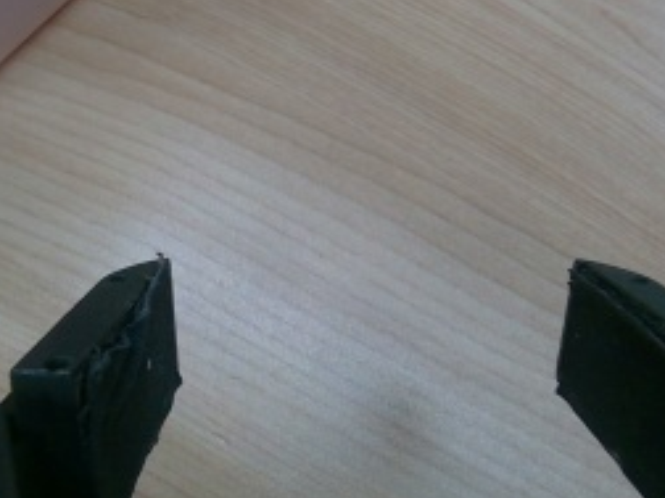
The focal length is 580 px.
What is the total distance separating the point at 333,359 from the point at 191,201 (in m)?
0.060

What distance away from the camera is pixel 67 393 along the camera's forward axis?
0.207 ft

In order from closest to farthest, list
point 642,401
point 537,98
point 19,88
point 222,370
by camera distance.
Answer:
point 642,401, point 222,370, point 19,88, point 537,98

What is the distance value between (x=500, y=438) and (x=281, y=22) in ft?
0.472

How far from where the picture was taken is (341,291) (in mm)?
157

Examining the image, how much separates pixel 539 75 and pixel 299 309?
0.377 feet

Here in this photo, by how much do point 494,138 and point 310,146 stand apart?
0.058 m

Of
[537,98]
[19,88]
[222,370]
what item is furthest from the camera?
[537,98]

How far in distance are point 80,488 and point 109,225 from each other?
10.2 centimetres

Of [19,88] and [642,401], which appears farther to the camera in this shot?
[19,88]

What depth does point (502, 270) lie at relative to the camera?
16.5cm

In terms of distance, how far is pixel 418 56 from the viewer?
0.625ft

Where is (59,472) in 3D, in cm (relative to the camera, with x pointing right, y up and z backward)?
(-3.2, -2.6, -6.5)

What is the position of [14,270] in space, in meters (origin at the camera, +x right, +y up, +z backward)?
(-0.084, -0.006, -0.149)

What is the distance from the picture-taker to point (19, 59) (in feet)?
0.567

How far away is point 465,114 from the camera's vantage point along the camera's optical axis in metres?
0.184

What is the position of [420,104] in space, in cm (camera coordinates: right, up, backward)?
(2.8, 4.6, -18.4)

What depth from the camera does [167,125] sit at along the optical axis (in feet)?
0.559

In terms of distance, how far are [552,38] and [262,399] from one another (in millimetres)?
156

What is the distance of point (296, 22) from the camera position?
190mm

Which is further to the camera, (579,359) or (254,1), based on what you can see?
(254,1)

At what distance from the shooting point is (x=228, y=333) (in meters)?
0.150

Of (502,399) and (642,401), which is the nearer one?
(642,401)
